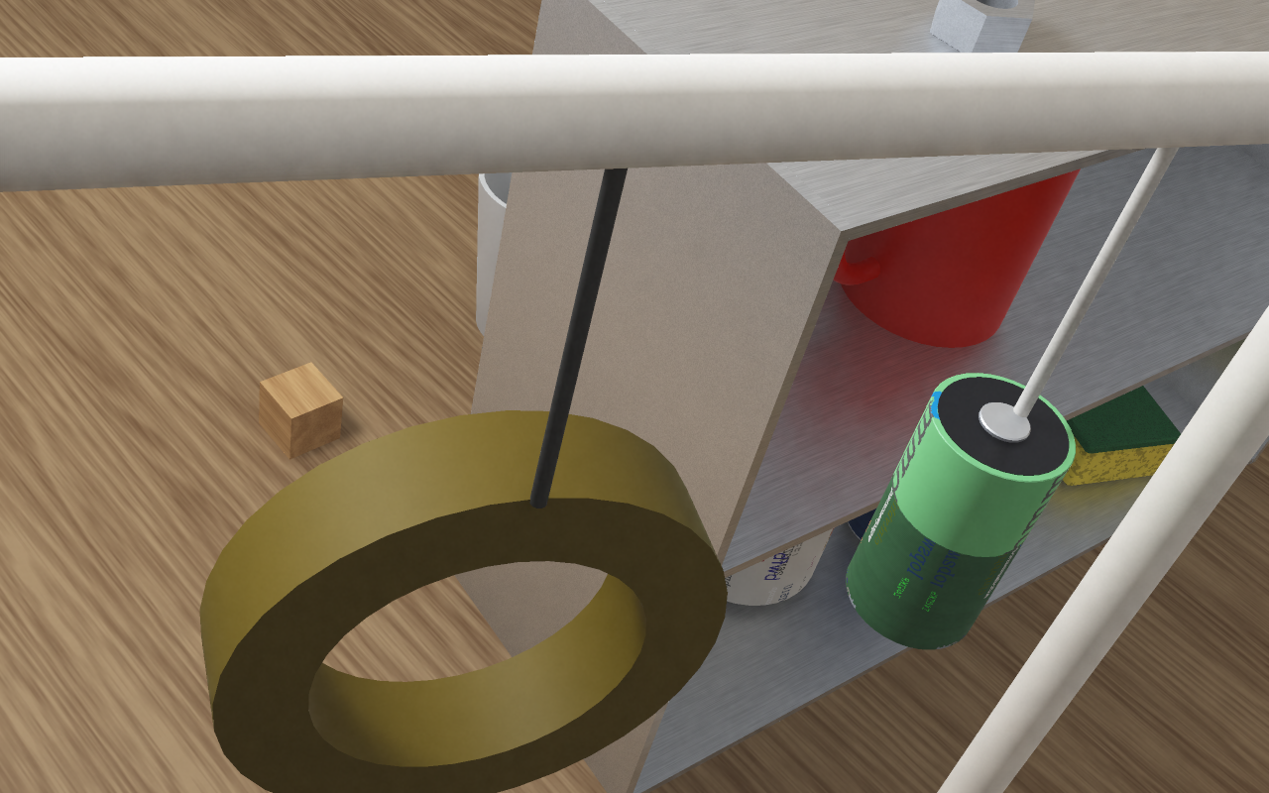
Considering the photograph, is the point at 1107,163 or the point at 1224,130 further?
the point at 1107,163

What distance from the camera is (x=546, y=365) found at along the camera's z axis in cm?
56.2

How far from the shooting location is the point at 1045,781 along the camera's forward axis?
2.244 ft

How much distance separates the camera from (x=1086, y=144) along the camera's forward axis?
235 millimetres

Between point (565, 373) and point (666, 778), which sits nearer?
point (565, 373)

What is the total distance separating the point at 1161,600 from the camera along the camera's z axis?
79.0cm

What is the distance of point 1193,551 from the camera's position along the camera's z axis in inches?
32.46

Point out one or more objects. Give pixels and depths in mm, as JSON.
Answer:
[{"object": "battery", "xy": [957, 509], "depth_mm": 298}]

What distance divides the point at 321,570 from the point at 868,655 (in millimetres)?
495

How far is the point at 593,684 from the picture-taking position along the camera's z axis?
33.3 cm

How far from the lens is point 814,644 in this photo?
2.327ft

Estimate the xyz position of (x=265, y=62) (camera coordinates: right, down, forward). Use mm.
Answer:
(-49, -44, 182)

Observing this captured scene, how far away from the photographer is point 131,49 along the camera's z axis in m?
0.97

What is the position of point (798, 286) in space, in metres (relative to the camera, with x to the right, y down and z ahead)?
(0.050, -0.033, 0.422)

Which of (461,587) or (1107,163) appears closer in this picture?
(461,587)

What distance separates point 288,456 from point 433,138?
57.1 centimetres

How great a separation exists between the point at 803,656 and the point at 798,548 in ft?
0.20

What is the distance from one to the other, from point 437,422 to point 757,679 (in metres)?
0.44
